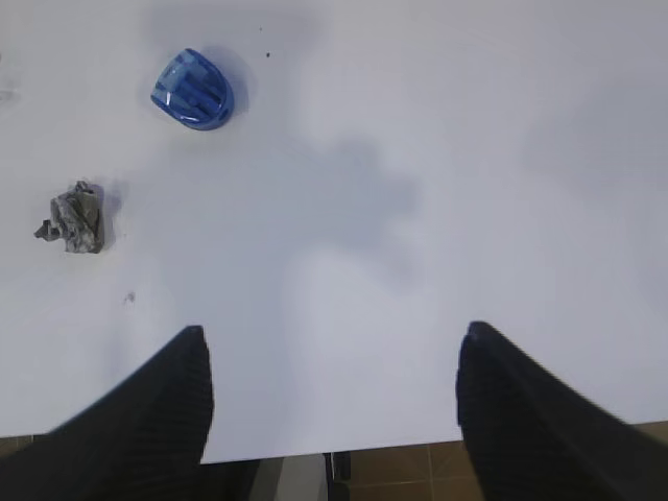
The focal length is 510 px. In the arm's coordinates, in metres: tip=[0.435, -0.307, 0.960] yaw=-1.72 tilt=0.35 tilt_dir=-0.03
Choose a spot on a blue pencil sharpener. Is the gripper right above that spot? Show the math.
Blue pencil sharpener: at (193, 93)
Spot straight below the gripper: (338, 250)
Offset right in the picture ~ -0.079 m
Offset up in the picture ~ 0.086 m
Picture right, in the arm's axes = (cos(yaw), sin(yaw)) = (cos(-1.72), sin(-1.72)) = (-0.149, -0.989)
Picture up, in the arm's axes = (-sin(yaw), cos(yaw)) = (0.989, -0.149)
Move = offset right * picture right + offset up * picture up = -0.079 * (-0.149, -0.989) + 0.086 * (0.989, -0.149) = (0.097, 0.065) m
Target = tip + move = (0.435, -0.307) + (0.097, 0.065) = (0.532, -0.242) m
Length of the move = sqrt(0.097**2 + 0.065**2) = 0.117 m
Lined up (within 0.02 m)? 0.117 >= 0.02, so no
